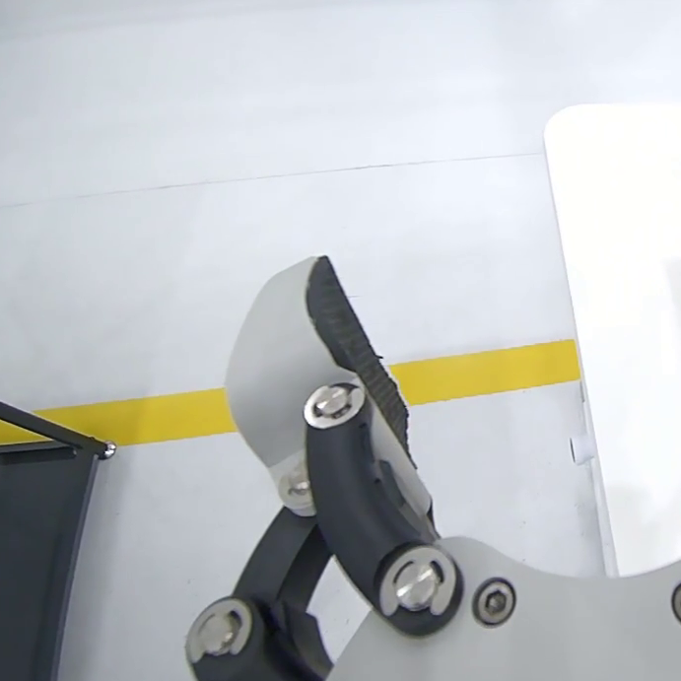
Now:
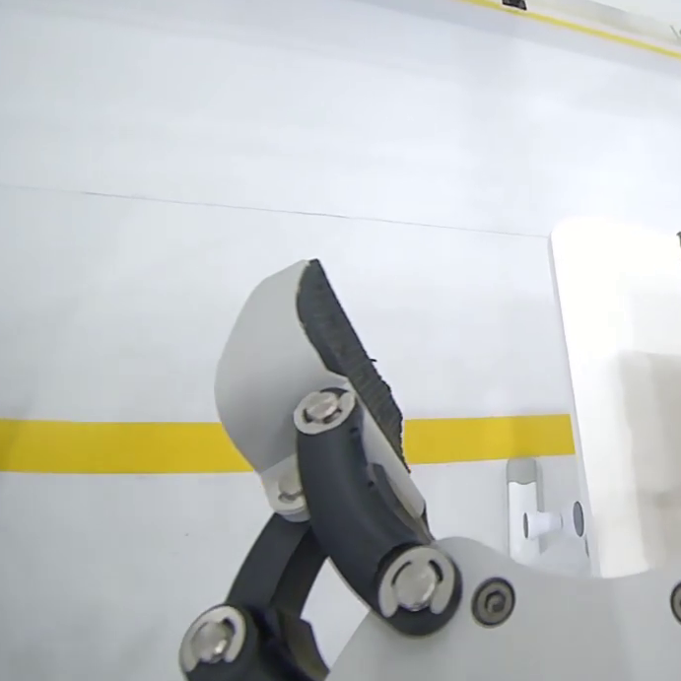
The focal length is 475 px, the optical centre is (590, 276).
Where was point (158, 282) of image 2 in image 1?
[236, 258]
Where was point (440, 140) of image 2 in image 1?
[472, 68]
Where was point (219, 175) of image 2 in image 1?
[270, 148]
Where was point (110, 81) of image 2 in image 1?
[159, 79]
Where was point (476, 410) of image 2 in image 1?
[544, 337]
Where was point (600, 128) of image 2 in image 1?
[643, 18]
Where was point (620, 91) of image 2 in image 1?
out of view
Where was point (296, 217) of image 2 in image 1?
[346, 174]
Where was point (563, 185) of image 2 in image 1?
[608, 90]
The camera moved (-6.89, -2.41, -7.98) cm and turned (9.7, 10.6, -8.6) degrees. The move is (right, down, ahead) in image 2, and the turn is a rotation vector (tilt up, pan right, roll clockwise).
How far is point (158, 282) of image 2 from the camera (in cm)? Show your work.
Match in image 1: (236, 258)
Lens distortion: too large to triangulate
Depth by eye ≈ 102.2 cm
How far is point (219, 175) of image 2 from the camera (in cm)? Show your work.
Match in image 1: (270, 148)
Lens distortion: too large to triangulate
Depth by eye ≈ 125.9 cm
